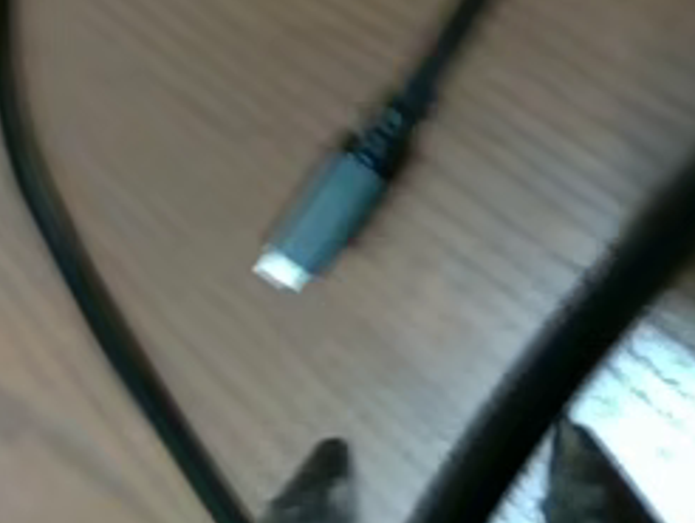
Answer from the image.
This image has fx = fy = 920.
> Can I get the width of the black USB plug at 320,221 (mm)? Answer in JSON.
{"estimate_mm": 11}
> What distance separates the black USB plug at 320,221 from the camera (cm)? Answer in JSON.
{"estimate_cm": 14.7}
